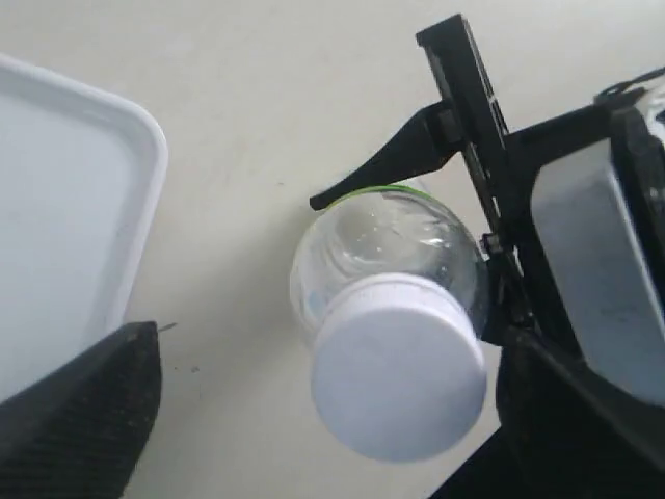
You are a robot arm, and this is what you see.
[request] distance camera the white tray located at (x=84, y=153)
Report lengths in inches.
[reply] About 11.8 inches
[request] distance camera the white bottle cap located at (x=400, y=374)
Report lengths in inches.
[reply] About 4.8 inches
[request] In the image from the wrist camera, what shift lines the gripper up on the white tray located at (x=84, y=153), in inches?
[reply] Left: 5.7 inches, then up: 0.3 inches
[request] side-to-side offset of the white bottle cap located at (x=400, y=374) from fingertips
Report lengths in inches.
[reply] Right: 0.6 inches
